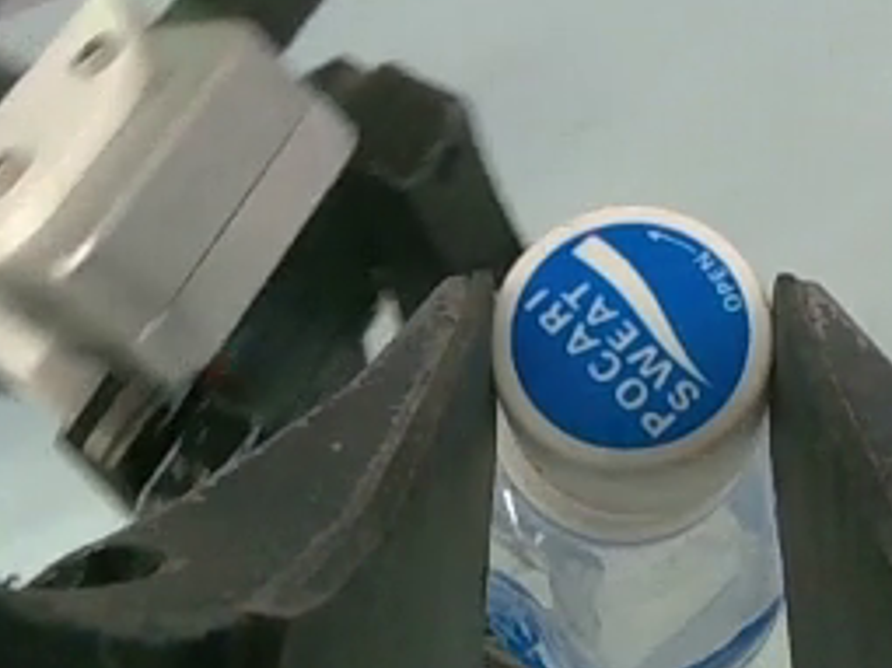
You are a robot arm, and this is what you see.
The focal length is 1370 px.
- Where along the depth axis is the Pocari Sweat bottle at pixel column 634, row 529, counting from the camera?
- 14.7 cm
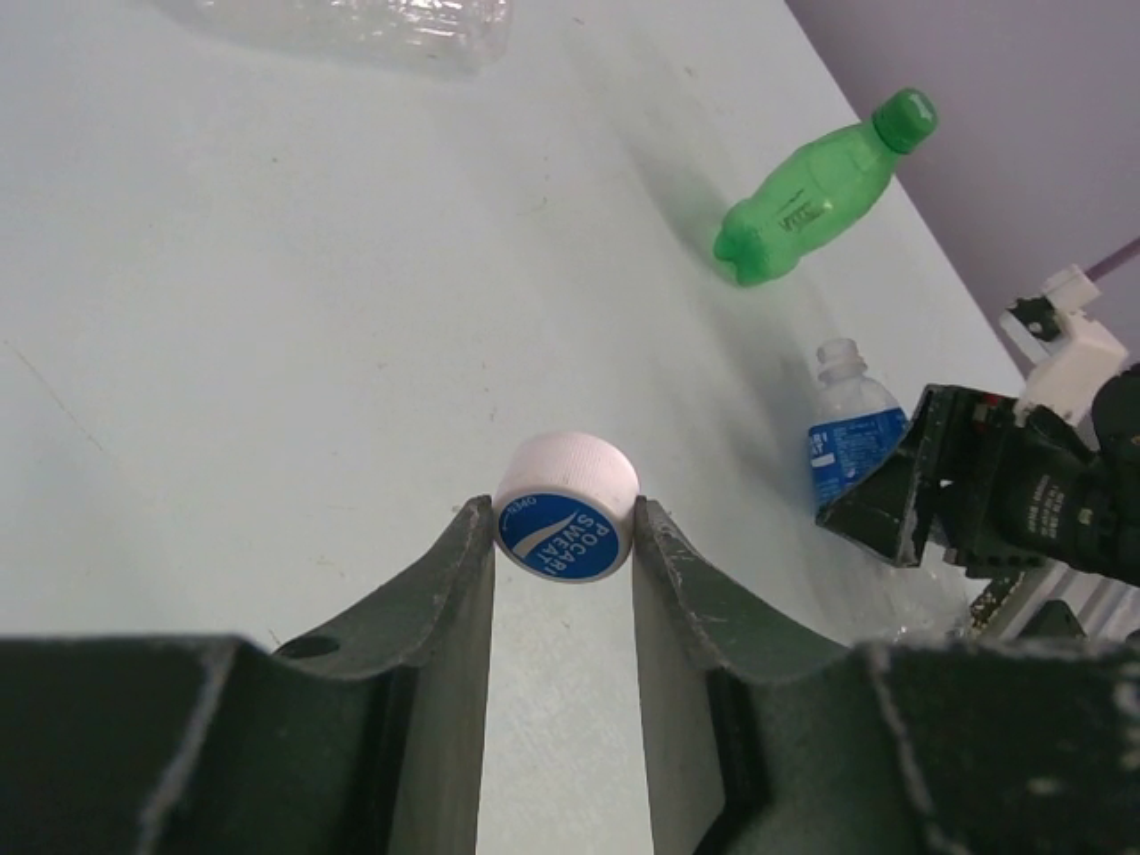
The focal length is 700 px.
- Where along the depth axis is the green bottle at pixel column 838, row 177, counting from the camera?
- 41.1 cm
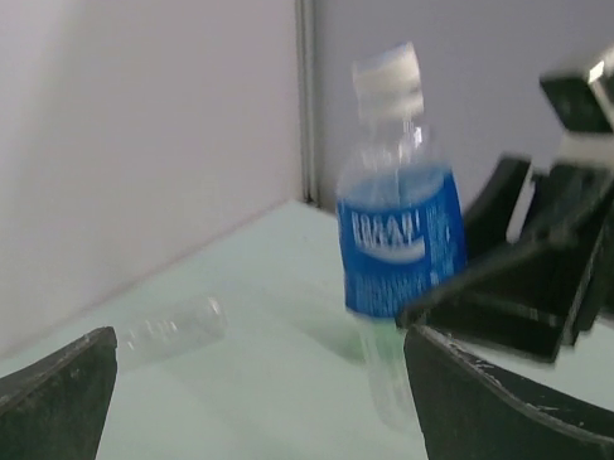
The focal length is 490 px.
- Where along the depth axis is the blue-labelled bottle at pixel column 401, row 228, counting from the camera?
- 23.9 cm
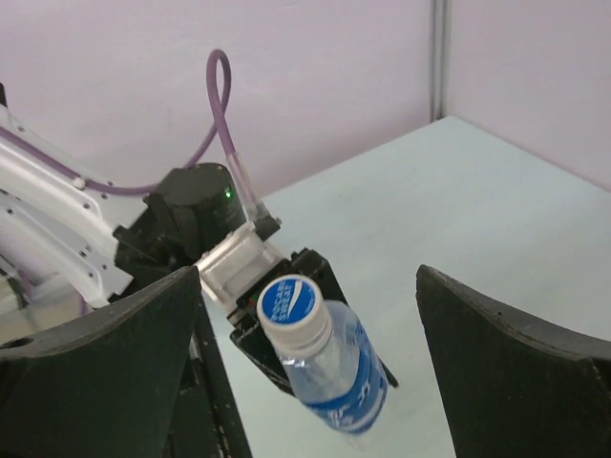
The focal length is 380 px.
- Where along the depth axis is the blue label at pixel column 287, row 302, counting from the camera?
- 16.4 cm
